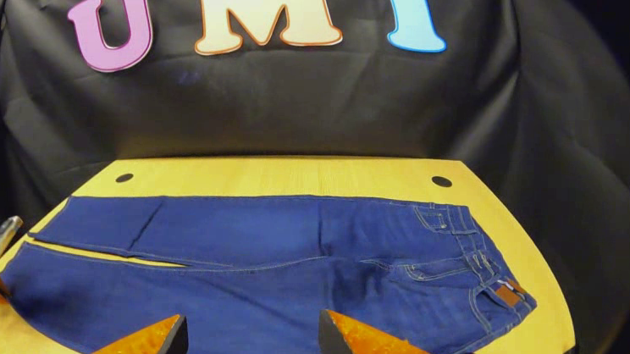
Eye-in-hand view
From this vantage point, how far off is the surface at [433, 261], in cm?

Roughly 36.5cm.

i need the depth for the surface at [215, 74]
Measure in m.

Roughly 0.571m.

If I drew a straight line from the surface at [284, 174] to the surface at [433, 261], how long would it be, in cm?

Roughly 38.6cm.

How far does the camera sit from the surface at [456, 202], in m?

Roughly 0.532m.

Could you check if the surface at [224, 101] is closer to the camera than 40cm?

Nope.

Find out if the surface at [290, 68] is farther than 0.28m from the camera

Yep.

